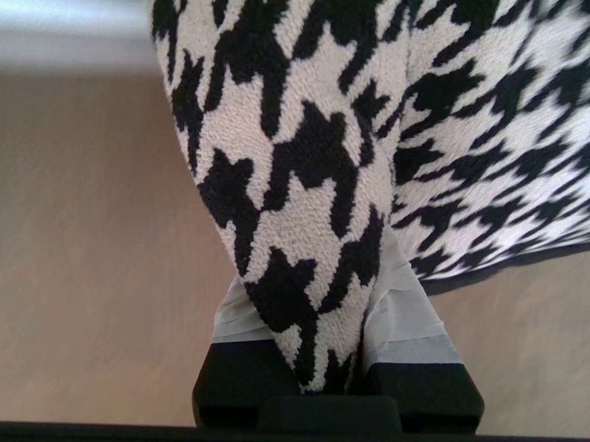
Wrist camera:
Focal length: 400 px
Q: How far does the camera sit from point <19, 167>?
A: 26.4 centimeters.
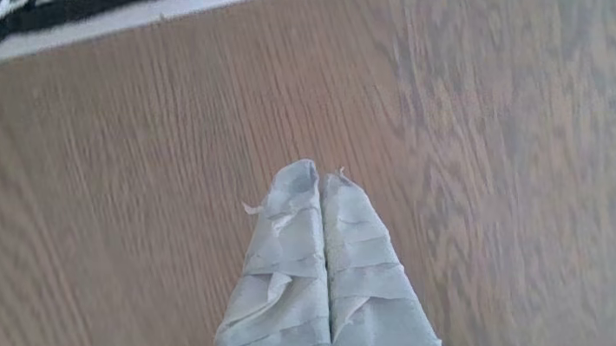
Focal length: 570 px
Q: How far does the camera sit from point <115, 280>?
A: 32.7 centimeters.
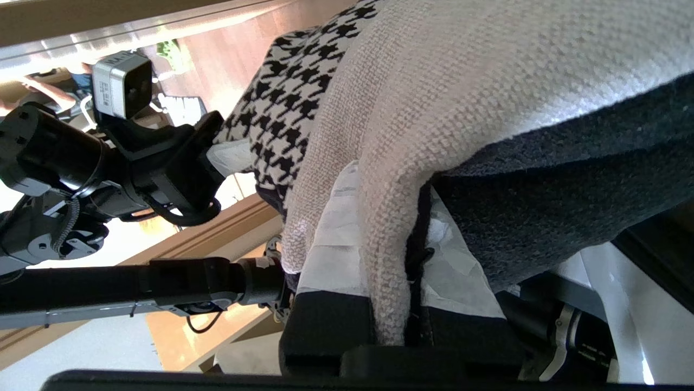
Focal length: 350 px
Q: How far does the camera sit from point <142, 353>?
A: 137.9 centimeters.
